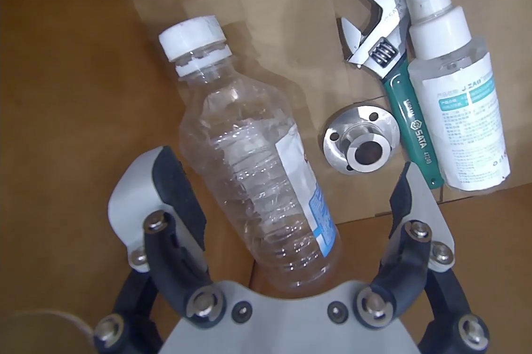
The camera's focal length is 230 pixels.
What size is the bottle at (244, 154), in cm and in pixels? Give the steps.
Actual size ≈ 16.4 cm
Edges: (192, 19), (296, 288)
Size in the image = √((296 − 192)² + (288 − 19)²) = 288 px
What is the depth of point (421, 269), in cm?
6.8
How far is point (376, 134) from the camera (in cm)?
14.5
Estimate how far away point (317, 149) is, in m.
0.17
